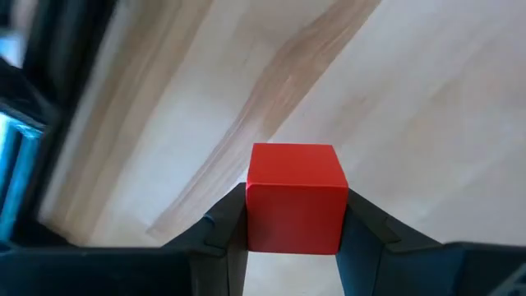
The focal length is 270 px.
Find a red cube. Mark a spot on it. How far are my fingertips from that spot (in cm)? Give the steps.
Where the fingertips would meet: pixel (289, 197), depth ≈ 11.0 cm
Red cube: pixel (297, 196), depth ≈ 8.1 cm
Ahead = object depth - fingertip depth = 8.1 - 11.0 = -2.9 cm
Right of the fingertips ≈ 0.0 cm
Down from the fingertips ≈ -0.5 cm
Total distance = √(ahead² + right² + down²) = √((-2.9)² + 0.0² + (-0.5)²) = 2.9 cm
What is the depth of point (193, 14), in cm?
11.8
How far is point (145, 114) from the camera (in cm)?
14.2
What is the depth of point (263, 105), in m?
0.128
